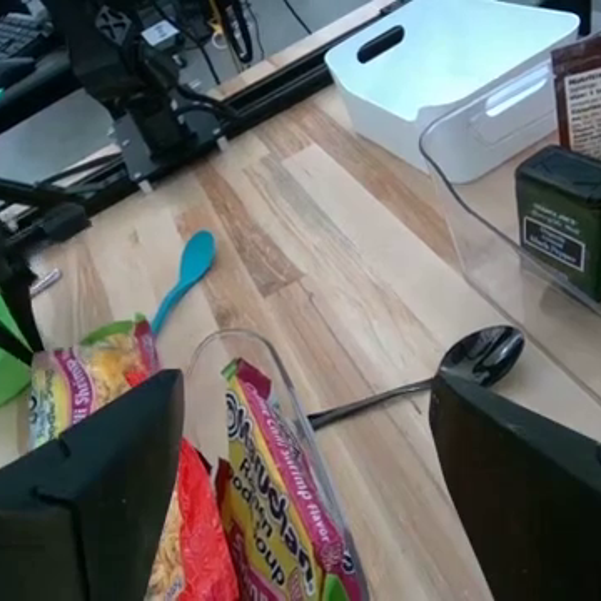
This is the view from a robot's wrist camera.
Question: In top-left-origin pixel coordinates, would checking whether the y of the smooth turquoise plastic spoon at column 197, row 257 is below the y of the packet at column 289, row 553 numerically return true?
Answer: yes

Question: Scanning the picture left to right like English text, which would you reach first, the smooth turquoise plastic spoon at column 197, row 257 or the packet at column 289, row 553?
Answer: the smooth turquoise plastic spoon

Question: If the image is covered over from the top downward, is the smooth turquoise plastic spoon at column 197, row 257 hidden before the packet at column 289, row 553?
Answer: yes

Question: Of the packet at column 289, row 553 and the smooth turquoise plastic spoon at column 197, row 257, is the packet at column 289, row 553 the one that isn't nearer the camera?
Answer: no

Question: If a right-to-left scan line sweeps across the photo, does it pass the gripper before or after the smooth turquoise plastic spoon at column 197, row 257?
Answer: before

Question: Of the statements the packet at column 289, row 553 is nearer or the smooth turquoise plastic spoon at column 197, row 257 is nearer, regarding closeness to the lens, which one is an error?
Answer: the smooth turquoise plastic spoon is nearer

